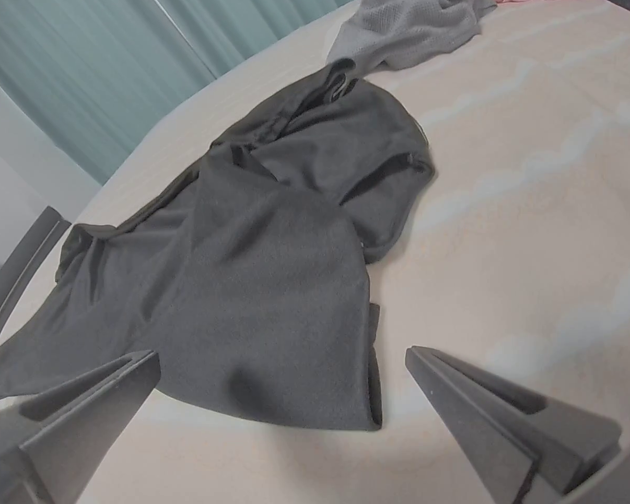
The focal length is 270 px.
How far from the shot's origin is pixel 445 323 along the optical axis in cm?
10.1

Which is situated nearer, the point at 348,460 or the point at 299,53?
the point at 348,460

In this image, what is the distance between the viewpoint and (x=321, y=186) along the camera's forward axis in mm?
173

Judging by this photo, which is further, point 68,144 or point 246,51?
point 68,144

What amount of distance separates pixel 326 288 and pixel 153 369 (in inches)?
3.05

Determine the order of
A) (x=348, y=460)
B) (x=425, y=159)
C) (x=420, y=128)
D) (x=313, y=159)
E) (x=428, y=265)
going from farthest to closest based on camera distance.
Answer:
1. (x=313, y=159)
2. (x=420, y=128)
3. (x=425, y=159)
4. (x=428, y=265)
5. (x=348, y=460)

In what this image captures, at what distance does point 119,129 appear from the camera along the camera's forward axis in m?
1.56

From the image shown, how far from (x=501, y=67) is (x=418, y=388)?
0.23m

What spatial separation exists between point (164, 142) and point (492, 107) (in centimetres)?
73.8

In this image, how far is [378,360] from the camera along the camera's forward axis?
0.10 metres

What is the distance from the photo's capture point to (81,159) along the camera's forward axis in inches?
68.19

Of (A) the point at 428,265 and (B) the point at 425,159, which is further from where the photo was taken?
(B) the point at 425,159

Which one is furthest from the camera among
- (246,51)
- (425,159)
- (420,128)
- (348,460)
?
(246,51)

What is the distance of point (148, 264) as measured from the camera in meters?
0.23

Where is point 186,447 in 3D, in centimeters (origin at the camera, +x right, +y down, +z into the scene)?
(-6.1, 10.1, 11.2)

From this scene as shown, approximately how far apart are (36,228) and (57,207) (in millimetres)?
265

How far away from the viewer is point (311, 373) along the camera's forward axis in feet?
0.35

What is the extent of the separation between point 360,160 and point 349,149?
0.85 inches

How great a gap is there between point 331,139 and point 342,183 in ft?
0.20

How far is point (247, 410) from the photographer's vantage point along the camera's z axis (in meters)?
0.11

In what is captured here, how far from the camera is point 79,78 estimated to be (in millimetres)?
1187

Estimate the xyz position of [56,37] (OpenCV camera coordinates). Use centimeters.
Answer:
(-165.0, -137.3, 91.5)

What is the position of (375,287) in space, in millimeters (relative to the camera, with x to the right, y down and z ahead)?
(28, 16, 123)
